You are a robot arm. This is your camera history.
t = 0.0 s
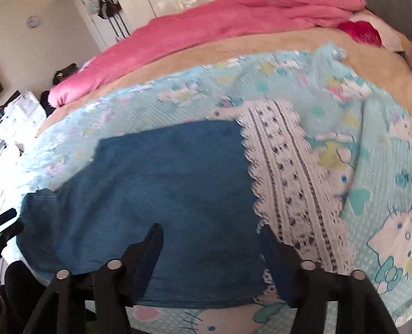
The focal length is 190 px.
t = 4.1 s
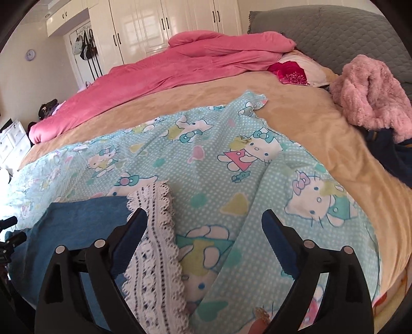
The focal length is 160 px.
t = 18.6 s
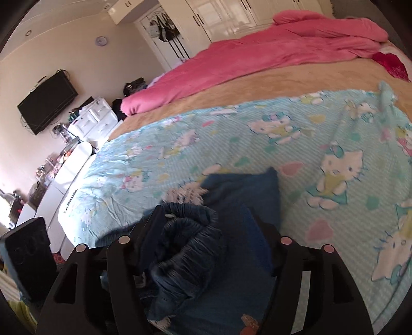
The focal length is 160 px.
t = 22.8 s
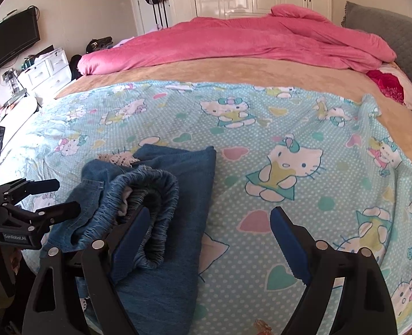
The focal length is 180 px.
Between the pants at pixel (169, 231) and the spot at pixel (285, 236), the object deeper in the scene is the pants at pixel (169, 231).
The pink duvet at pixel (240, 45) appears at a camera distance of 57.2 cm.
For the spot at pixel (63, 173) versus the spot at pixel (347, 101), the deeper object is the spot at pixel (347, 101).
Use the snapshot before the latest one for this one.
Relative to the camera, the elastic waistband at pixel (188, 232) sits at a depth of 14.9 cm.
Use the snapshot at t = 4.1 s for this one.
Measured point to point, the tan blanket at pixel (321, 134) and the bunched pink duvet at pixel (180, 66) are 69.2 cm apart.
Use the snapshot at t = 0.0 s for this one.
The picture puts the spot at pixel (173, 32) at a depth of 63.6 cm.
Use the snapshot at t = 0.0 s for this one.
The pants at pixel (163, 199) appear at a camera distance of 19.4 cm.
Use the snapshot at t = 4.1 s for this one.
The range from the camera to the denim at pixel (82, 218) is 18.9 cm.
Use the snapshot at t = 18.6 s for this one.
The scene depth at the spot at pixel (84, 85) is 148.1 cm.
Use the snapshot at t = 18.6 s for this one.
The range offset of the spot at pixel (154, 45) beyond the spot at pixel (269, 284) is 242.0 cm.
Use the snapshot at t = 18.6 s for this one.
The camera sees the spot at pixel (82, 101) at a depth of 150.1 cm.
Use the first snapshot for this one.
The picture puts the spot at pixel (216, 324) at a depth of 12.1 cm.
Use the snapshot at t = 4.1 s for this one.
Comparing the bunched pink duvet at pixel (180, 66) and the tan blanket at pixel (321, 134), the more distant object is the bunched pink duvet.
